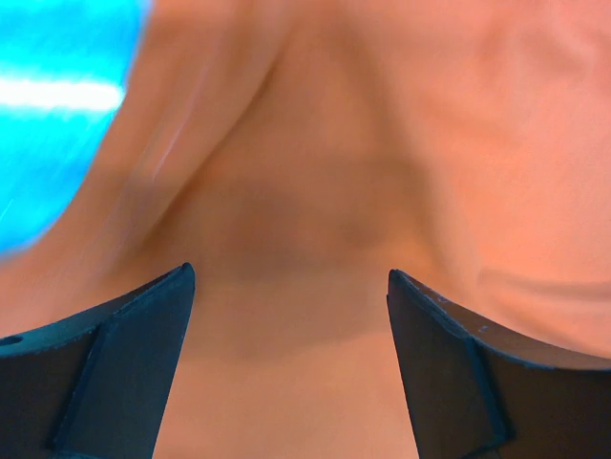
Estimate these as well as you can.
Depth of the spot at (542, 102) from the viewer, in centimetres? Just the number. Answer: 20
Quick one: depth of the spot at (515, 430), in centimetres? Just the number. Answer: 6
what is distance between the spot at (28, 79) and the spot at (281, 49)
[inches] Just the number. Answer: 4
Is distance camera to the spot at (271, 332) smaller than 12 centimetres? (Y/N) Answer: N.
